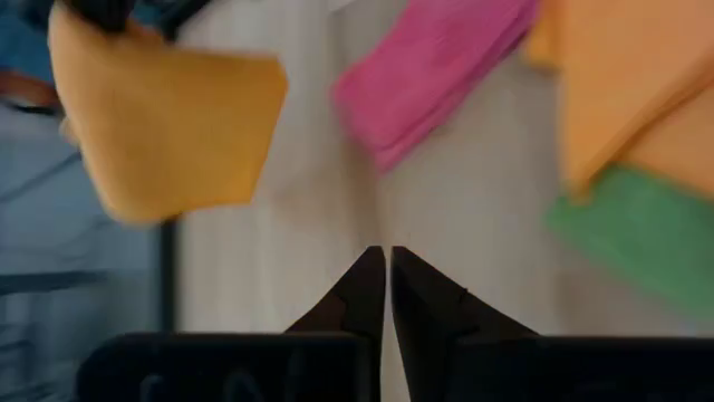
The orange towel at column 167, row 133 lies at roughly 234mm from the camera.
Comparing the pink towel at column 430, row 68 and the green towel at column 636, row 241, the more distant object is the pink towel.
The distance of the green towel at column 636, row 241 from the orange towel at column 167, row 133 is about 276mm.
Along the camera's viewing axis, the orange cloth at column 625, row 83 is 181mm out.
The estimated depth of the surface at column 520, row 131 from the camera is 234mm.
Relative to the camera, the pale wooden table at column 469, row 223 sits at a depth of 244mm.
